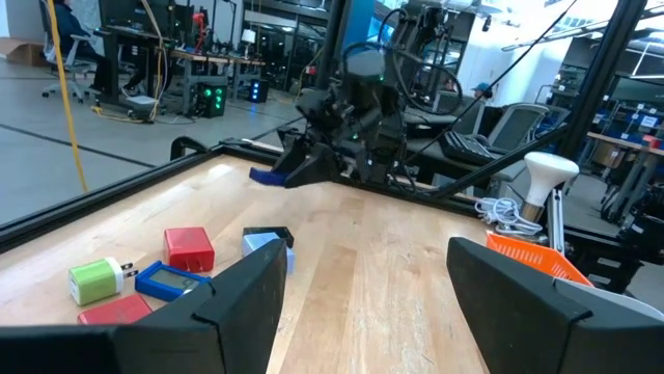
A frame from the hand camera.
Q: lateral offset of the clock at (268, 174) from the end effector's fingertips. I need it in cm.
From here, 10.0cm left.
How far forward must the end effector still travel before its fingertips draw level with the clock at (268, 174)? I need it in cm.
I'd say 33.3cm.
